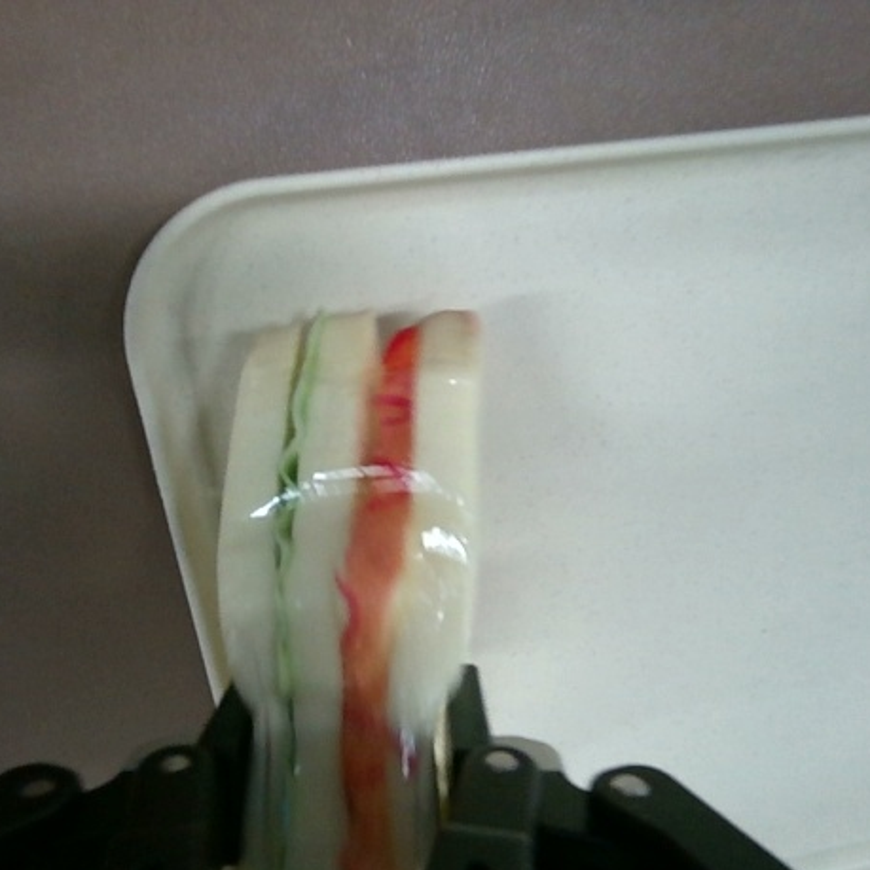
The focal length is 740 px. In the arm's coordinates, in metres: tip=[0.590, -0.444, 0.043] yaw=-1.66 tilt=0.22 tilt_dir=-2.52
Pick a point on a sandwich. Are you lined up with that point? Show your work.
Sandwich: pixel (357, 590)
Where the gripper would land: (362, 700)
Gap right in the image ≈ -0.001 m
Gap up in the image ≈ 0.040 m
Image right, in the arm's axes = (cos(yaw), sin(yaw)) = (cos(-1.66), sin(-1.66)) = (-0.089, -0.996)
Image up, in the arm's axes = (-sin(yaw), cos(yaw)) = (0.996, -0.089)
Move = gap right * image right + gap up * image up = -0.001 * (-0.089, -0.996) + 0.040 * (0.996, -0.089) = (0.040, -0.003) m
New position = tip + move = (0.590, -0.444) + (0.040, -0.003) = (0.630, -0.447) m
Distance to move = sqrt(0.040^2 + (-0.003)^2) = 0.040 m
Lined up (within 0.02 m)? 0.040 >= 0.02, so no
